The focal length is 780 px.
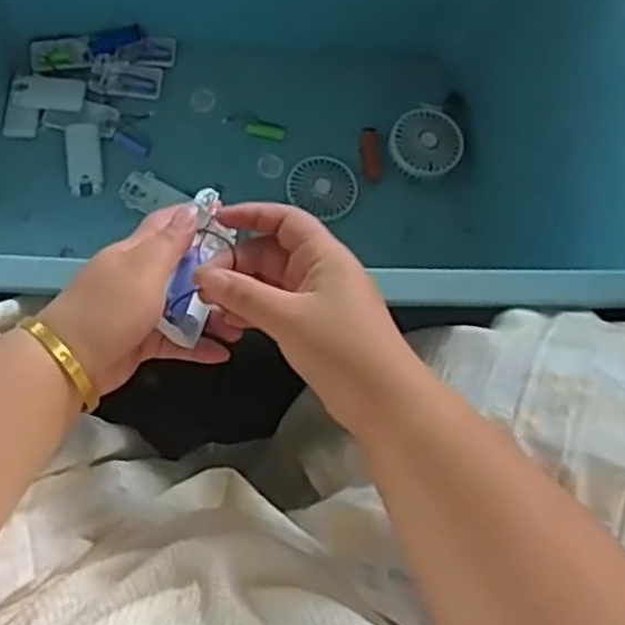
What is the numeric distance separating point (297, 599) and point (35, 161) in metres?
0.679

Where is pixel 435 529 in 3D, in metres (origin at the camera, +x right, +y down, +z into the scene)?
(0.054, 0.098, 0.386)

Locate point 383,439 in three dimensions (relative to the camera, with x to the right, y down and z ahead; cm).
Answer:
(3.2, 6.0, 39.8)

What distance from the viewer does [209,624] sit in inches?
16.42

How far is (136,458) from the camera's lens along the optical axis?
22.32 inches

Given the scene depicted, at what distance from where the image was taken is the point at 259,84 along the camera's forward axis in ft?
3.189

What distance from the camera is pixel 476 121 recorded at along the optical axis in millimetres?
939

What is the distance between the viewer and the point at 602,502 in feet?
1.453

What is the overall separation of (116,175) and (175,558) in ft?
1.981

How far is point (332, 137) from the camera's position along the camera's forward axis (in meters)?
0.961

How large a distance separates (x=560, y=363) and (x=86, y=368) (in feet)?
0.886

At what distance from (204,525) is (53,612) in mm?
108

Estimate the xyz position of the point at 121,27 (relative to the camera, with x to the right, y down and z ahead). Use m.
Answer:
(-0.250, -0.373, 0.954)

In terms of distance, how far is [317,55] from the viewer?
100.4 cm

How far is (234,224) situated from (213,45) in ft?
2.098

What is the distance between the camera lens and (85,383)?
0.417 metres

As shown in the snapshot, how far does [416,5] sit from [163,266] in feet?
2.100

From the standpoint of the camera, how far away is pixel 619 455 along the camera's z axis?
0.450 m
